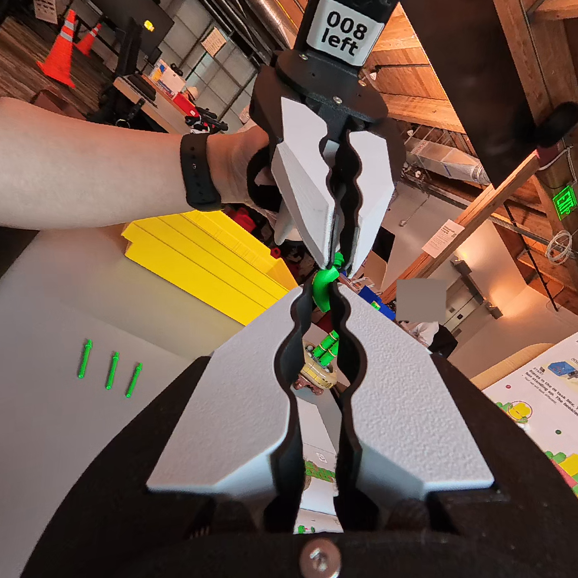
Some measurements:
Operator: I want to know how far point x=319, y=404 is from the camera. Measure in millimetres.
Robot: 573
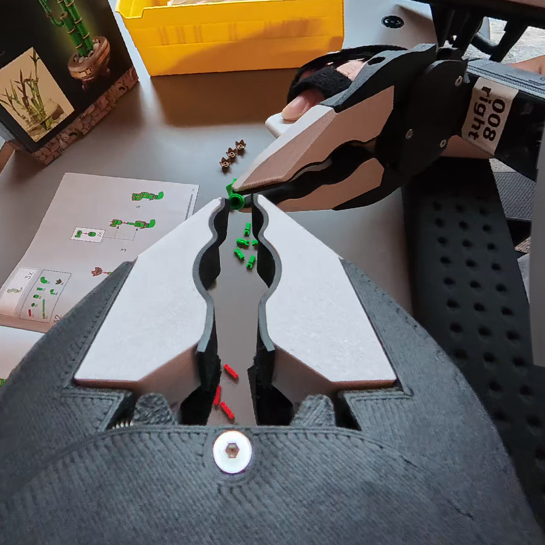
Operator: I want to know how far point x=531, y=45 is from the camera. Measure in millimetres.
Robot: 1548
